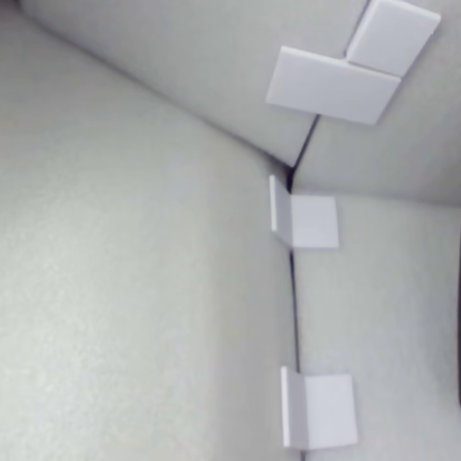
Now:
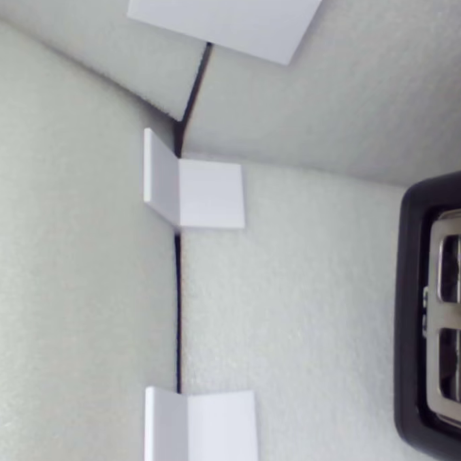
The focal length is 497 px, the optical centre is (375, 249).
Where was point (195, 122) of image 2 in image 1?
[303, 168]
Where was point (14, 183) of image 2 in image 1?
[199, 225]
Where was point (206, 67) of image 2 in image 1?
[315, 129]
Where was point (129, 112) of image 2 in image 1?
[259, 164]
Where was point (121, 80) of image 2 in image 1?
[253, 142]
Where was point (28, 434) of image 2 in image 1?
[216, 390]
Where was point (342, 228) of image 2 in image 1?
[414, 245]
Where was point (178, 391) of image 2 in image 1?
[298, 372]
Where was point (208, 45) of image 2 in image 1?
[317, 115]
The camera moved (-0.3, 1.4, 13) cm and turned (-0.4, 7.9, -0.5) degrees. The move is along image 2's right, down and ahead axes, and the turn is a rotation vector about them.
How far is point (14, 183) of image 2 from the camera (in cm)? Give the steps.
In image 1: (199, 225)
Lens distortion: small
Without the rotation = (199, 225) rotated by (0.4, -7.9, 0.5) degrees = (118, 218)
Shift in x = 118 - 14 = 104 px
Pixels from centre = 118 - 375 = -257 px
Depth = (focal length · move right - pixels from centre · move ahead) / shift = (497 · (-0.3) - (-257) · 13) / 104 = (-149.1 - (-3341)) / 104 = 3191.9 / 104 = 30.7 cm
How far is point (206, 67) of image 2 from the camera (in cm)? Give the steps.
In image 1: (315, 129)
Lens distortion: small
Without the rotation = (315, 129) rotated by (0.4, -7.9, 0.5) degrees = (245, 121)
Shift in y = 121 - 67 = 54 px
Pixels from centre = 121 - 249 = -128 px
Depth = (focal length · move down - pixels from centre · move ahead) / shift = (497 · 1.4 - (-128) · 13) / 54 = (695.8 - (-1664)) / 54 = 2359.8 / 54 = 43.7 cm
